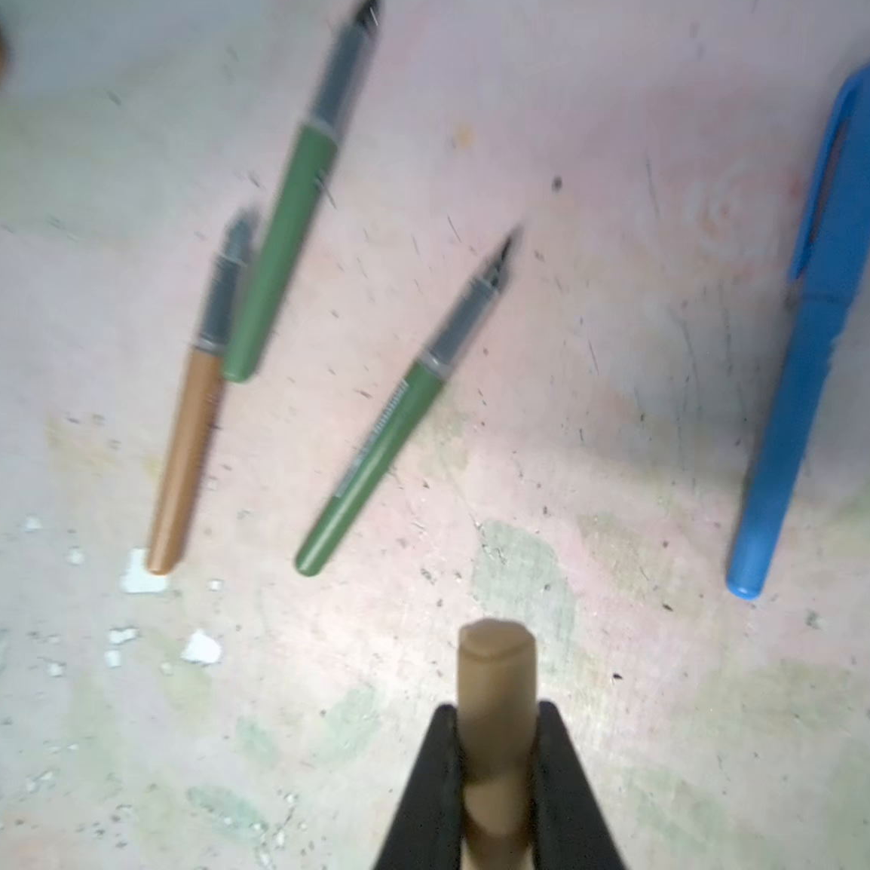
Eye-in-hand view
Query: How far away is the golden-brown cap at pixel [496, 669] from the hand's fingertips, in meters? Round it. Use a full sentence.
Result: Distance from the claw tips to the golden-brown cap at pixel [496, 669] is estimated at 0.02 m.
